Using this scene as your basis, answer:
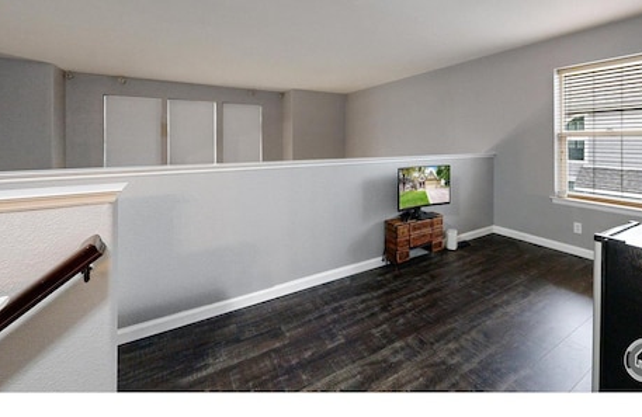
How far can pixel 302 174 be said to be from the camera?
8.51ft

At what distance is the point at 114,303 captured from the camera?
1.31 m

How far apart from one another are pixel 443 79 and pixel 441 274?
128 inches

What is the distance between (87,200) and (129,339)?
130cm

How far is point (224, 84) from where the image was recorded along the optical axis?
19.8 ft

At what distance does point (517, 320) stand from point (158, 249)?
8.29ft

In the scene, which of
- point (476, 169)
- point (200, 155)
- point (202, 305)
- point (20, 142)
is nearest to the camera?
point (202, 305)

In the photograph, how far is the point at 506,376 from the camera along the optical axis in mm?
1641

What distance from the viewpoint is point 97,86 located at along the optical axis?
211 inches

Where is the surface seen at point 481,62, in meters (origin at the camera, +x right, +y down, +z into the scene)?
(2.29, -2.08, 3.85)

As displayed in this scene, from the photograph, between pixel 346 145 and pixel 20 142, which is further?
pixel 346 145

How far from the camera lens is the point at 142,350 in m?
2.03

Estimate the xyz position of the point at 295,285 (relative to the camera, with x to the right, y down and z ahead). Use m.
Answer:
(-0.18, 0.63, 2.66)

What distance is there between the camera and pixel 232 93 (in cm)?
632

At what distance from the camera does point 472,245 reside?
11.9ft

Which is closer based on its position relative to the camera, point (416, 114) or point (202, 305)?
point (202, 305)

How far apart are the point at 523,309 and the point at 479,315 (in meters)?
0.37

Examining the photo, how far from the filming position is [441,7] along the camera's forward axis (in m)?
2.44

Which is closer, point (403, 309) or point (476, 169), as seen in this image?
point (403, 309)

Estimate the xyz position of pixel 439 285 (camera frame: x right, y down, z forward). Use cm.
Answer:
(108, 67, 266)

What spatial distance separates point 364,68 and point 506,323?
4040mm

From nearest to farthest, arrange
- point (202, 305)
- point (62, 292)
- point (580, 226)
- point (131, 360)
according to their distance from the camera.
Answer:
1. point (62, 292)
2. point (131, 360)
3. point (202, 305)
4. point (580, 226)

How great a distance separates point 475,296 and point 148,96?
617 cm
